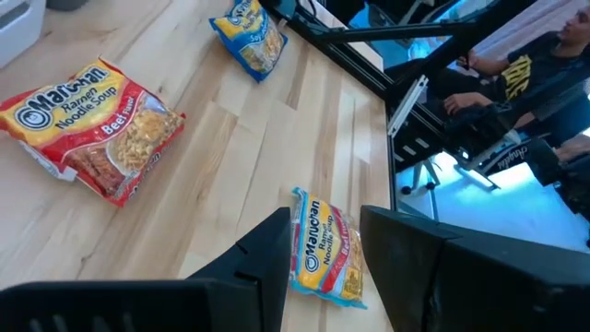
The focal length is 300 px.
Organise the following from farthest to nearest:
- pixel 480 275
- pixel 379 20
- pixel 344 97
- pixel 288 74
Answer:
pixel 379 20, pixel 344 97, pixel 288 74, pixel 480 275

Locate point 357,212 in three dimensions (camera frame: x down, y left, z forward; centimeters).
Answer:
(7.2, -9.8, 49.4)

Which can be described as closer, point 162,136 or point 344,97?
point 162,136

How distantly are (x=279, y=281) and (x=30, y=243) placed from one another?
10.25 inches

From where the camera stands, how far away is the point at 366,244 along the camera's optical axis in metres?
0.099

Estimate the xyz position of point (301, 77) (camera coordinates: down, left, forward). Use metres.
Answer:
(-0.173, -0.007, 0.568)

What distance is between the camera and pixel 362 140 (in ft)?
1.983

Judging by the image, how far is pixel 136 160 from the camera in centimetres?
28.3

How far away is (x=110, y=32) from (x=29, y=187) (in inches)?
8.36

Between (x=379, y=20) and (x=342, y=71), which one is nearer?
(x=342, y=71)

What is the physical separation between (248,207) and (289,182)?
82 mm

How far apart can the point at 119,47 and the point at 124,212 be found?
20.9 centimetres

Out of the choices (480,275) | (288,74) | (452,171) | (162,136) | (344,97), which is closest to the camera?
(480,275)

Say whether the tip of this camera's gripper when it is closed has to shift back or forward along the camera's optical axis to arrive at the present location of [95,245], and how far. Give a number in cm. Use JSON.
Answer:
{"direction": "forward", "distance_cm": 14.8}

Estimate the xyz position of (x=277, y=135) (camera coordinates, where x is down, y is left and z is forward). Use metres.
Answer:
(-0.052, 0.031, 0.460)

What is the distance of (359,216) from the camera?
0.490 m

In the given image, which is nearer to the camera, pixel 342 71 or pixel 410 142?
pixel 342 71

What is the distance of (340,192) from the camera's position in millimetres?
491

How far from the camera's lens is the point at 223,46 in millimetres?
471

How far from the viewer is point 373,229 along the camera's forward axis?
9.3 centimetres

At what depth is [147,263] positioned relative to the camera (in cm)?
27.6

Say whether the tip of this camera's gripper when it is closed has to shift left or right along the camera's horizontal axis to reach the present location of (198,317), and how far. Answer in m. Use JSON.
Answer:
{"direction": "left", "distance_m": 0.022}

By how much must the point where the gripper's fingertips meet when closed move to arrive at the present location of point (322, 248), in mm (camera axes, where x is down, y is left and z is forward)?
(78, -19, 257)

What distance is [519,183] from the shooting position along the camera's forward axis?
3206 millimetres

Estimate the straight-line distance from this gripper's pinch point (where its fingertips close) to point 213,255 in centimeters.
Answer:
24.2

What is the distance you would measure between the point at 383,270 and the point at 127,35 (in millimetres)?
422

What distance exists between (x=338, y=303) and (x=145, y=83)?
356 millimetres
